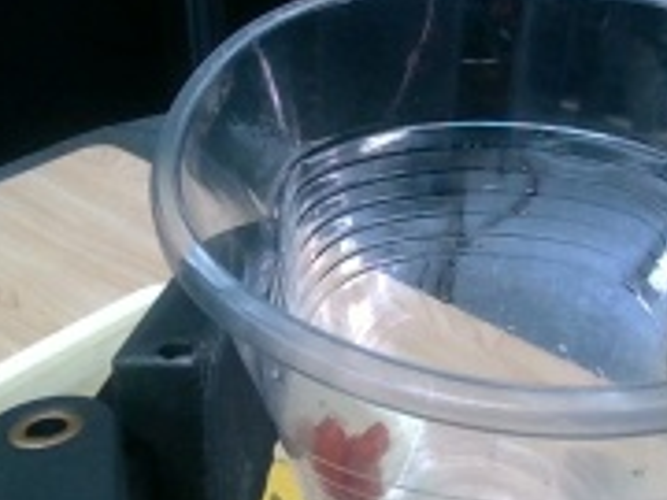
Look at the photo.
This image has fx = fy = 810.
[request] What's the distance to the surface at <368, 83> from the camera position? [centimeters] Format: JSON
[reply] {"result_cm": 12.9}
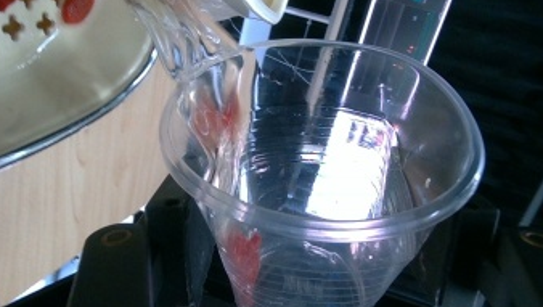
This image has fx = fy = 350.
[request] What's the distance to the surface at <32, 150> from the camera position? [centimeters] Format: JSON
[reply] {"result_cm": 9.5}
